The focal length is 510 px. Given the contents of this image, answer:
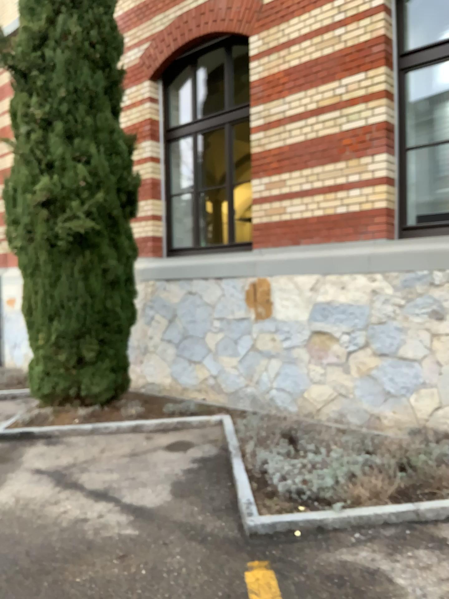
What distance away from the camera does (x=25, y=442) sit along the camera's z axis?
4.92 m

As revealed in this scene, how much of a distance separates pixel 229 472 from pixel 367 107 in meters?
3.44

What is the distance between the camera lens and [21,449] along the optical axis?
185 inches

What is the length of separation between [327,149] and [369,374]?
2198 millimetres

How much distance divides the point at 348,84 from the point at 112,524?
4245 mm

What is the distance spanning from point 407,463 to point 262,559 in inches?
50.2

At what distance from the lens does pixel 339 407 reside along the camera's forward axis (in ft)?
15.8

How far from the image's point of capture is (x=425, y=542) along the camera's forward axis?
2.68 meters

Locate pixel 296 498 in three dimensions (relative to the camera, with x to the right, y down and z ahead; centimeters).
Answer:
(45, 127, 314)

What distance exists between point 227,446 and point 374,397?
4.61ft

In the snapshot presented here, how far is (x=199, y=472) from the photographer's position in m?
3.88

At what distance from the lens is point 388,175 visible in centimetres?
455

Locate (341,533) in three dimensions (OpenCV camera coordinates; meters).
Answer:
(0.66, 1.34, 2.83)

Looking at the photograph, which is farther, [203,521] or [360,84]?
[360,84]

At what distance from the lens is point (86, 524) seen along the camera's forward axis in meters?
3.13

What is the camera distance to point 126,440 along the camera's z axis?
190 inches

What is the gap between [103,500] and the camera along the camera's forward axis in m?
3.46

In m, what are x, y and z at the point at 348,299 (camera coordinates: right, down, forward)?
(1.17, 0.06, 4.75)

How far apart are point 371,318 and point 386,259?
541 millimetres
